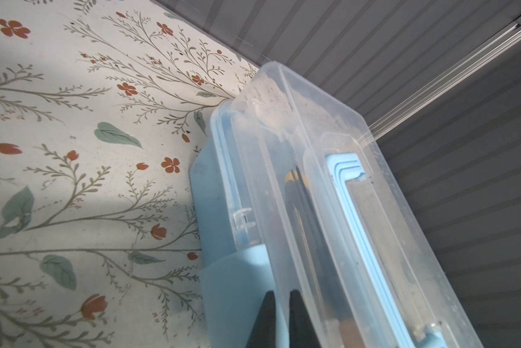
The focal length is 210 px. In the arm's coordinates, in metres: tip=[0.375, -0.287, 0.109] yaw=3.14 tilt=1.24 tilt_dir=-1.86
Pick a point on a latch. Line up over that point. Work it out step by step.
Latch: pixel (235, 281)
Where the gripper would land: (197, 327)
Gap right in the image ≈ -0.016 m, ignoring height (the point only appears right of the landing spot because of the viewpoint)
Gap up in the image ≈ 0.011 m
Image right, in the arm's axes = (cos(yaw), sin(yaw)) = (cos(3.14), sin(3.14)) = (-1.000, 0.002)
Image up, in the arm's axes = (-sin(yaw), cos(yaw)) = (-0.002, -1.000)
Move = gap right × image right + gap up × image up = -0.016 × (-1.000, 0.002) + 0.011 × (-0.002, -1.000) = (0.016, -0.011) m
New position = tip + move = (0.375, -0.287) + (0.016, -0.011) = (0.391, -0.298) m
Length of the move = √(0.016² + (-0.011)²) = 0.019 m
Lined up before moving (within 0.02 m)? 0.019 < 0.02, so yes
